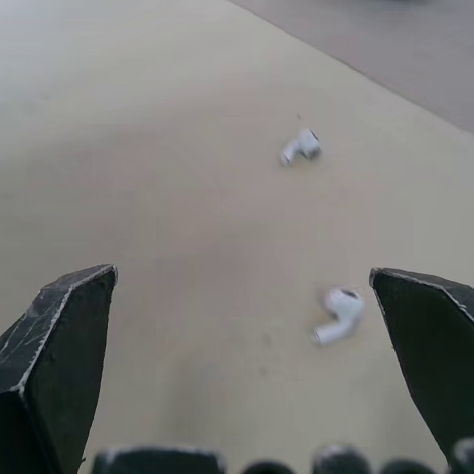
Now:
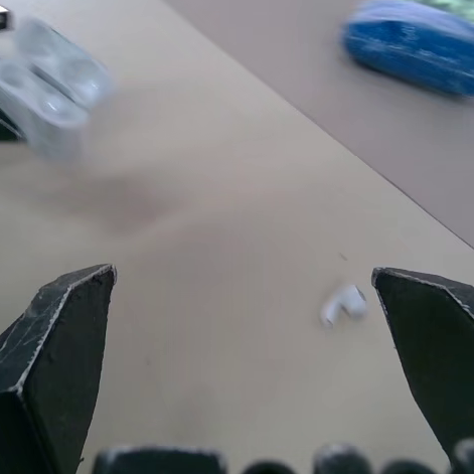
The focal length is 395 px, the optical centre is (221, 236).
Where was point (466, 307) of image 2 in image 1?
on the gripper
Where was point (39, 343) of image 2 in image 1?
on the gripper
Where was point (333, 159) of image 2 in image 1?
[294, 50]
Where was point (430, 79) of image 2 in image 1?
out of view
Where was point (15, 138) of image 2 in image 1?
moved
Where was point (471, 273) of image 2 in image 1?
[429, 127]
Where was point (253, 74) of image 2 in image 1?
out of view
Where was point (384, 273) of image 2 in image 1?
on the gripper
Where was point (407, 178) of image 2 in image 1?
[366, 61]
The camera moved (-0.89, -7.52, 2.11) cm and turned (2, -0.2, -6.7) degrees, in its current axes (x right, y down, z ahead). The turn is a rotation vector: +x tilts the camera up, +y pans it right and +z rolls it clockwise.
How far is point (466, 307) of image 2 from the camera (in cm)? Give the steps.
Match in image 1: it moves with the camera, so can't triangulate
Depth by eye ≈ 6.9 cm
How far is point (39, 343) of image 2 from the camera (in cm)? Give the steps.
Match in image 1: it moves with the camera, so can't triangulate
Depth by eye ≈ 6.2 cm
